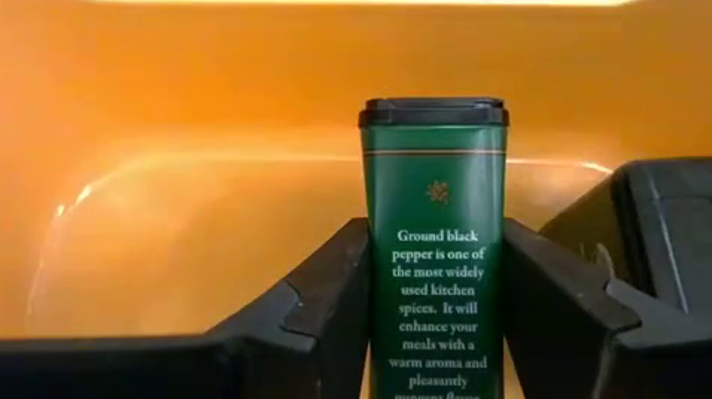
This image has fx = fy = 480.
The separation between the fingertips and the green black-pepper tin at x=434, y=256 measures 2.0 cm.
